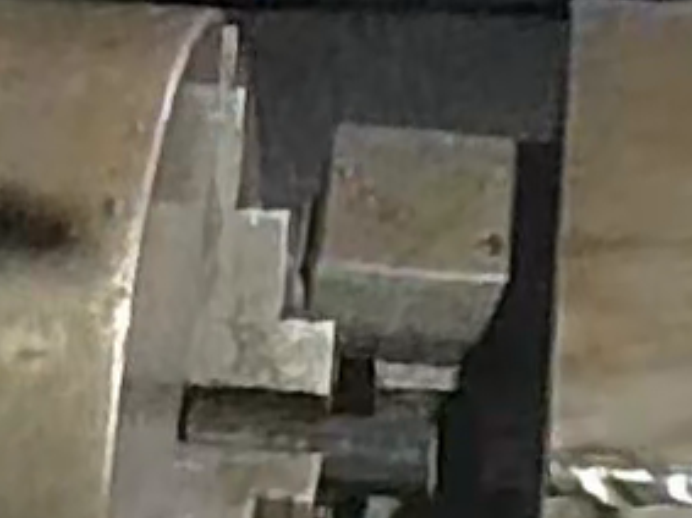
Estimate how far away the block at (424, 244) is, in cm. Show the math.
Edges: (411, 128), (411, 363)
Actual size ≈ 10.0 cm
Size in pixels = 363 - 128 = 235 px
Focal length ≈ 1660 px
Distance from the camera = focal length × actual size / size in pixels = 1660 × 10.0 / 235 = 70.6 cm
